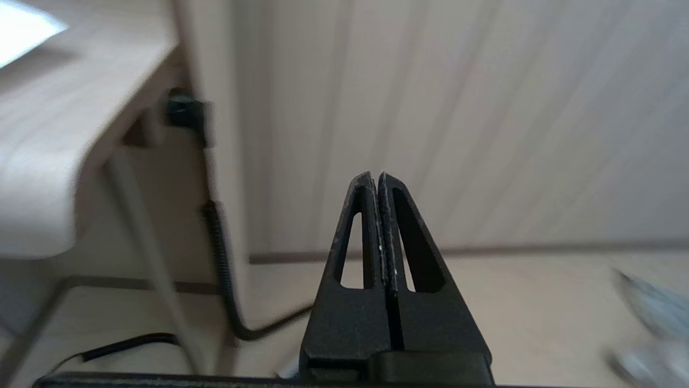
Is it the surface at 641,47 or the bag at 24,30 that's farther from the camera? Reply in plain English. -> Given the surface at 641,47 and the bag at 24,30, the farther one from the lens is the surface at 641,47.
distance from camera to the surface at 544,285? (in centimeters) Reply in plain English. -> Along the camera's viewing axis, the surface at 544,285 is 99.4 centimetres out.
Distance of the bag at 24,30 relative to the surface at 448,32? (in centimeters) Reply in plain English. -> The surface at 448,32 and the bag at 24,30 sit about 54.9 centimetres from each other.
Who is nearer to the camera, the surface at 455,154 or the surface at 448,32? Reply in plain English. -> Of the surface at 455,154 and the surface at 448,32, the lower depth value goes to the surface at 448,32.
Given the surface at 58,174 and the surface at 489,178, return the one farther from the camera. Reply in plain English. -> Seen from the camera, of the surface at 58,174 and the surface at 489,178 the further one is the surface at 489,178.
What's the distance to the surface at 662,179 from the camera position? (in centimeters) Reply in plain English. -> Relative to the camera, the surface at 662,179 sits at a depth of 92.6 centimetres.
